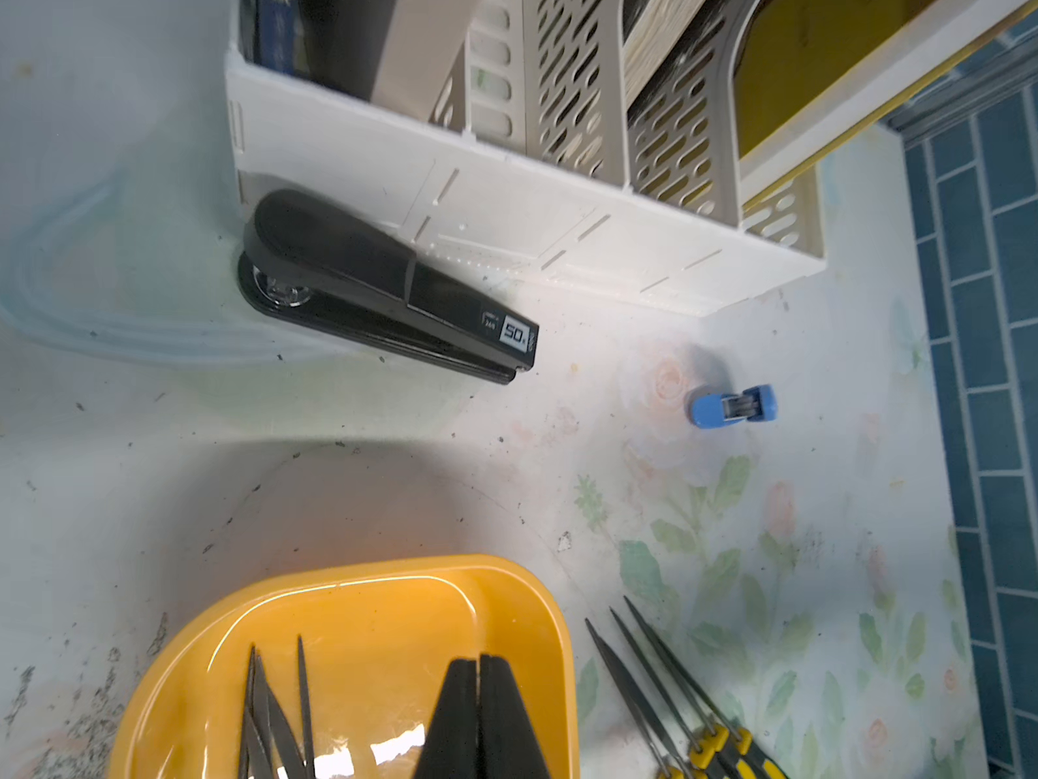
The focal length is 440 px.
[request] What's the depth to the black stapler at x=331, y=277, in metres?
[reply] Approx. 0.177 m
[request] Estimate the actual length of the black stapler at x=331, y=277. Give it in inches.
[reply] Approx. 5.7 in
